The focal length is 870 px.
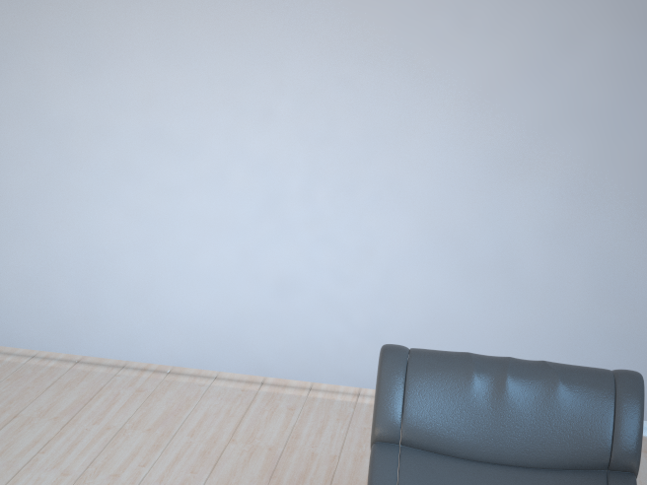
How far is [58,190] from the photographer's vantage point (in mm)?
4387

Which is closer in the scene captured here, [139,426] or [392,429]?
[392,429]

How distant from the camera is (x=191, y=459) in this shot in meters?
3.68

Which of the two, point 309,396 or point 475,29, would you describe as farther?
point 309,396

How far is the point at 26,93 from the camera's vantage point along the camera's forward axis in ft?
14.1

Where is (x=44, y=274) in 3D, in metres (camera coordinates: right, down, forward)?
(-1.43, 0.17, 4.51)

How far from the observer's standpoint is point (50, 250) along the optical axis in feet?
14.7

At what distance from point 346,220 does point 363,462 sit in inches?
45.3

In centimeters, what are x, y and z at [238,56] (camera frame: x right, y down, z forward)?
(-39, -85, 407)

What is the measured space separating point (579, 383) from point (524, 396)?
155 mm

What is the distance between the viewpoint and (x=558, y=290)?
409 centimetres

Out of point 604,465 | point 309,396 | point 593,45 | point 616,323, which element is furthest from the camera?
point 309,396

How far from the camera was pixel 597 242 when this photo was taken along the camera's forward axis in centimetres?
400

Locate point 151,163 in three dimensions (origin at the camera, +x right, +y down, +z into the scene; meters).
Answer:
(-0.83, -0.38, 4.27)

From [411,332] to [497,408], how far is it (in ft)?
6.23

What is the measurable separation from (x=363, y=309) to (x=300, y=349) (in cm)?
39

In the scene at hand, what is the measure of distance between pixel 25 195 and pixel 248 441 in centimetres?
170

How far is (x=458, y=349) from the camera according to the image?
4.24m

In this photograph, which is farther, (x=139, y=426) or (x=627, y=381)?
(x=139, y=426)

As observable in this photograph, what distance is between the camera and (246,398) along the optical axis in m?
4.29

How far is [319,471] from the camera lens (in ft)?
11.9

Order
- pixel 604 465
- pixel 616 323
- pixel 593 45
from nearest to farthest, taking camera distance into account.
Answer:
pixel 604 465 → pixel 593 45 → pixel 616 323

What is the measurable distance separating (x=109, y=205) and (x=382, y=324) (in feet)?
4.81
